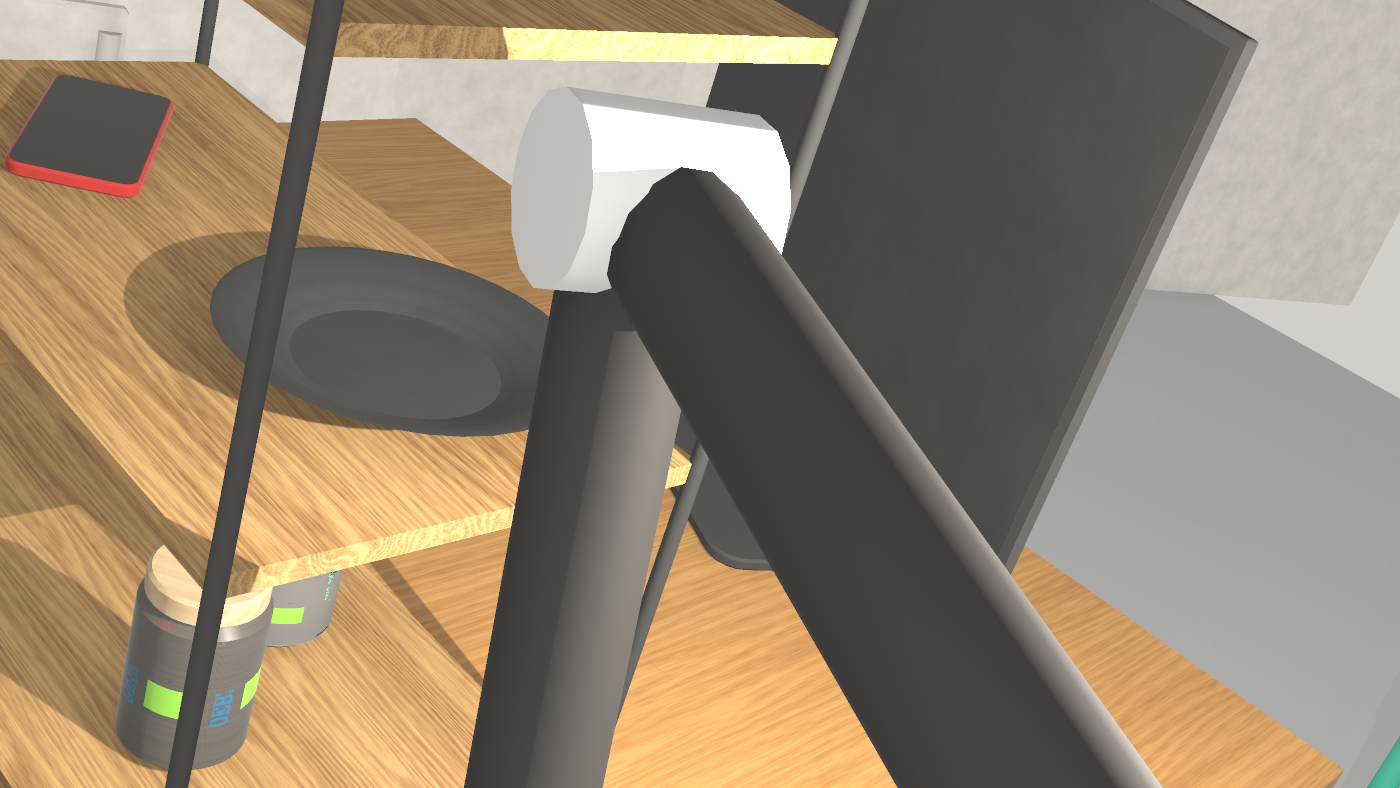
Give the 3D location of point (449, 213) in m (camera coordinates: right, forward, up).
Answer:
(-0.252, 1.625, 0.182)

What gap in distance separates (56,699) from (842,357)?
0.601 m

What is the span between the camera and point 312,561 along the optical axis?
66.7 cm

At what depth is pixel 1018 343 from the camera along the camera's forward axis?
3.352 ft

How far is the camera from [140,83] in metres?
1.045

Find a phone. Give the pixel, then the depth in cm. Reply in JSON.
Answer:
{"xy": [91, 137], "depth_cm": 93.2}

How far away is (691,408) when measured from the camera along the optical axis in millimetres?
458

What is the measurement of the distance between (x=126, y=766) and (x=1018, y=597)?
2.006 feet

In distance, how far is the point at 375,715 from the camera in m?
0.934

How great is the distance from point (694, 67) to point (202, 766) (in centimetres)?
318.1

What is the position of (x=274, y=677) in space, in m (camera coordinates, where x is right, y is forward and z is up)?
(-0.247, 0.937, -0.164)

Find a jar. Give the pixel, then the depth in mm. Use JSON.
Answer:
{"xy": [168, 661], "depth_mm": 813}

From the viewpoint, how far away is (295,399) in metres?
0.766

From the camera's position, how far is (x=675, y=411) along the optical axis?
1.793 ft

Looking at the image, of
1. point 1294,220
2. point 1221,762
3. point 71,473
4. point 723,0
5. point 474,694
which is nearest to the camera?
point 723,0

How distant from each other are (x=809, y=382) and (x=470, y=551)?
2.389 feet

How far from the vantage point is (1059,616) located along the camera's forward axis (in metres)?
1.287

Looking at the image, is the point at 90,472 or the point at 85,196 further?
the point at 90,472

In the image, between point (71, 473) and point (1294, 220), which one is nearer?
point (71, 473)
